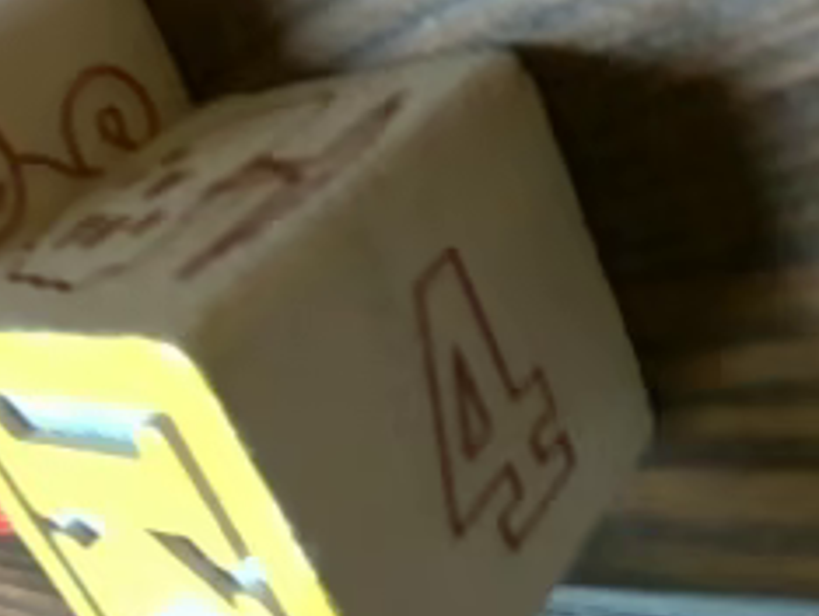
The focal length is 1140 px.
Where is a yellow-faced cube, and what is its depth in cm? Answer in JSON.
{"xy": [281, 379], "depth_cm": 5.3}
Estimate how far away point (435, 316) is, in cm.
6.0
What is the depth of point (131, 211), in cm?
6.8
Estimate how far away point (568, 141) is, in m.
0.069
